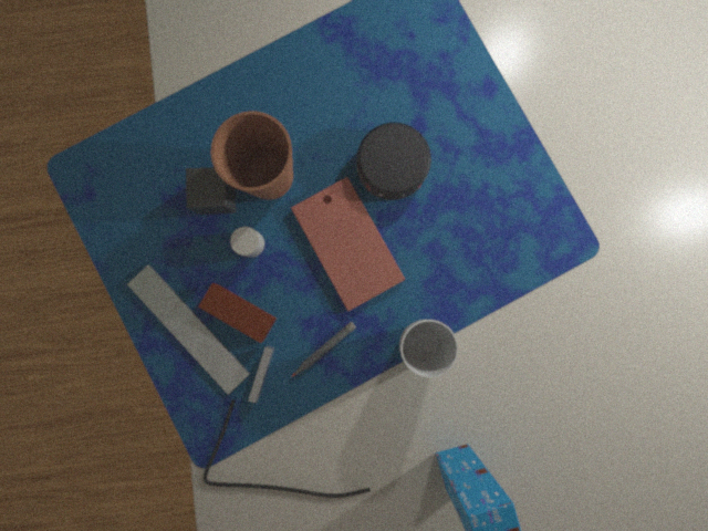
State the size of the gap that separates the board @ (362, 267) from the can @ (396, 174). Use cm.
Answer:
About 1.2 centimeters
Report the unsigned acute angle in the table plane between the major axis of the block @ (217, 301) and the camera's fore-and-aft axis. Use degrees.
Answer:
About 56°
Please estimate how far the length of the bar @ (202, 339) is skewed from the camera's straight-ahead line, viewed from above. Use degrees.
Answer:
About 39°
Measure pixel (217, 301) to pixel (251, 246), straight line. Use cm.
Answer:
About 7.6 centimeters
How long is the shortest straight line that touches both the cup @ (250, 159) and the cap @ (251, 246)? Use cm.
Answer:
About 3.6 centimeters
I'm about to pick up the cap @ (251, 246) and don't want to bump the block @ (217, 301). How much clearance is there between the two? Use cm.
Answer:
About 4.5 centimeters
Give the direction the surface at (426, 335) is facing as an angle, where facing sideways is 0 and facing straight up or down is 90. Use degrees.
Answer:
About 90°
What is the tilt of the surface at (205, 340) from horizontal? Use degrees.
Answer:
About 0°
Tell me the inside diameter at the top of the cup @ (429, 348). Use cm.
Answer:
About 5.5 centimeters
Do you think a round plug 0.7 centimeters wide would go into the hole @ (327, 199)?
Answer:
Yes
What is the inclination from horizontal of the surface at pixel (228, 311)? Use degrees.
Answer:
About 0°
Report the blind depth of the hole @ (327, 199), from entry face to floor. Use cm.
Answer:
About 0.6 centimeters
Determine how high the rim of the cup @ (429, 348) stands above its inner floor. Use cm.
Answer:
About 7.0 centimeters
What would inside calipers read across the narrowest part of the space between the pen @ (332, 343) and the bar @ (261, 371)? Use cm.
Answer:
About 2.9 centimeters
